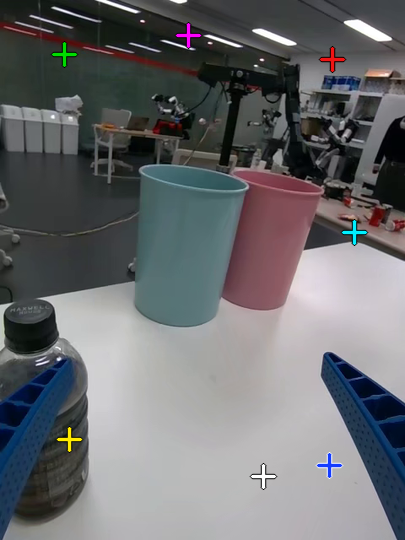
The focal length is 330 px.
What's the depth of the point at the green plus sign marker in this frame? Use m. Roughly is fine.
5.7 metres.
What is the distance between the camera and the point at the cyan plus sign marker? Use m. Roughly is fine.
1.6 metres.
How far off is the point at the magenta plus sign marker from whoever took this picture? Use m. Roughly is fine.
6.6 metres.
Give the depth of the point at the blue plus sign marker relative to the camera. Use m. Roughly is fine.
0.3 metres.
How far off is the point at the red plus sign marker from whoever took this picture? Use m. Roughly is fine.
6.8 metres.
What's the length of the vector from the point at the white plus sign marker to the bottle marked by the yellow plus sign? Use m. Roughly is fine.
0.2 metres.
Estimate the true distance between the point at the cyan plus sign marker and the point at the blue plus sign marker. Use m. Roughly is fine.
1.5 metres.
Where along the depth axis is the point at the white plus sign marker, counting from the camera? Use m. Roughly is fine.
0.3 metres.
